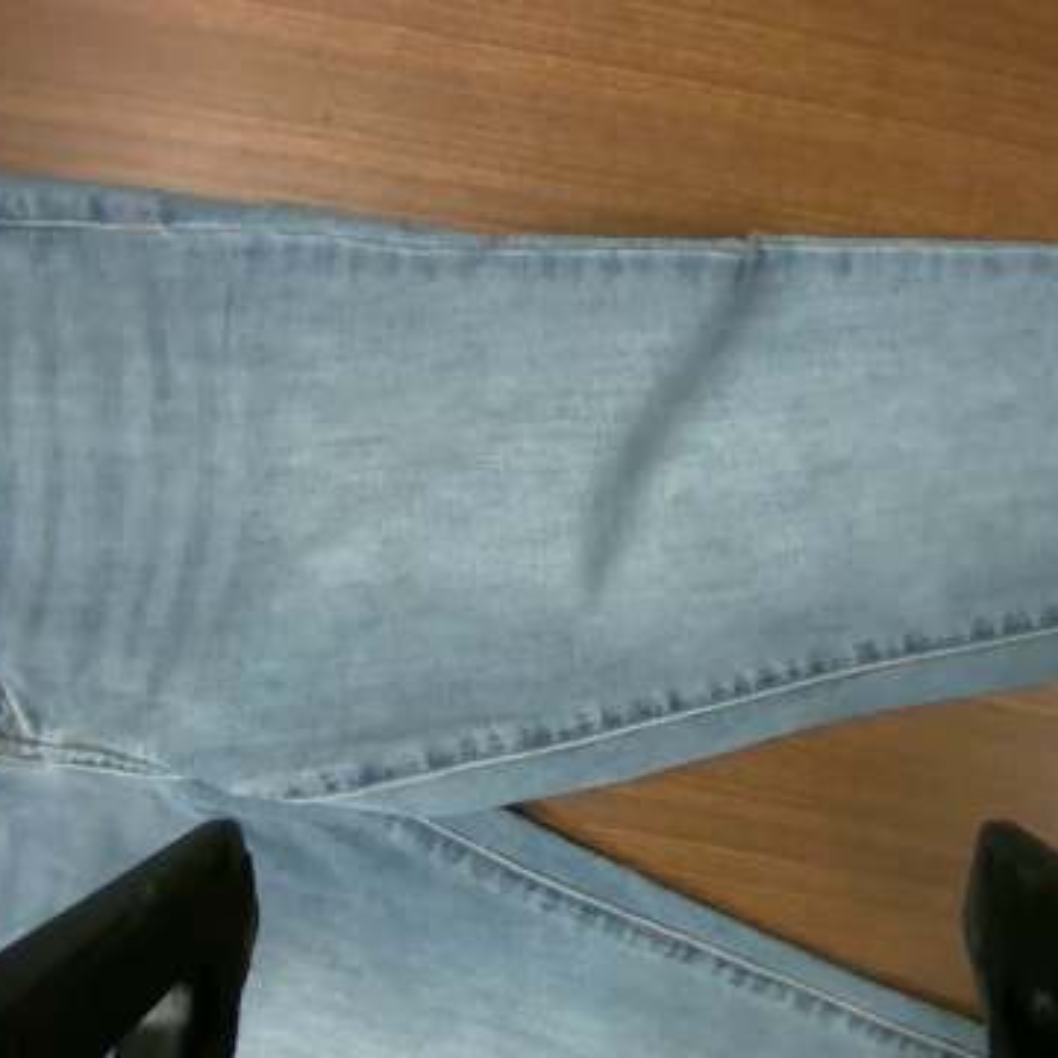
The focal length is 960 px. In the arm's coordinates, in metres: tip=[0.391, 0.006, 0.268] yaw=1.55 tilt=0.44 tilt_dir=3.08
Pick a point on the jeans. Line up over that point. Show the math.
Jeans: pixel (327, 527)
Where the gripper would land: (602, 606)
Offset right in the image ~ -0.107 m
Offset up in the image ~ 0.030 m
Image right, in the arm's axes = (cos(yaw), sin(yaw)) = (cos(1.55), sin(1.55)) = (0.021, 1.000)
Image up, in the arm's axes = (-sin(yaw), cos(yaw)) = (-1.000, 0.021)
Move = offset right * image right + offset up * image up = -0.107 * (0.021, 1.000) + 0.030 * (-1.000, 0.021) = (-0.032, -0.106) m
Target = tip + move = (0.391, 0.006) + (-0.032, -0.106) = (0.359, -0.100) m
Distance to move = sqrt((-0.032)**2 + (-0.106)**2) = 0.111 m
Lined up to begin with (within 0.02 m)? 0.111 >= 0.02, so no
